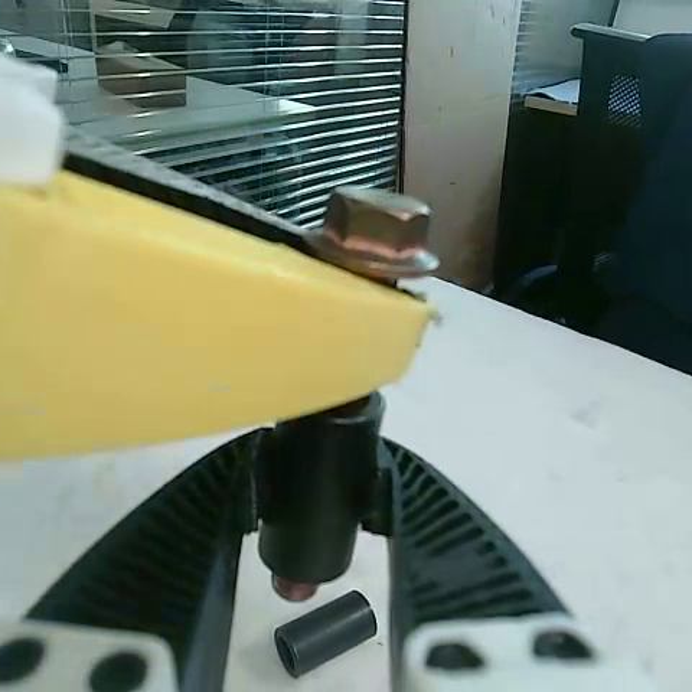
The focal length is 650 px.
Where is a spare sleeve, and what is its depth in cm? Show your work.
Pixel: (326, 632)
Endpoints: (279, 656), (373, 609)
Size in the image = √((373 − 279)² + (656 − 609)²) = 105 px
True size ≈ 3.8 cm
Distance = focal length × true size ÷ size in the image = 650 × 3.8 ÷ 105 = 23.5 cm
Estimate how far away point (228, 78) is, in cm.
121.1
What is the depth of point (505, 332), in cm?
47.1
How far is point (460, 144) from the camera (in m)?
1.860
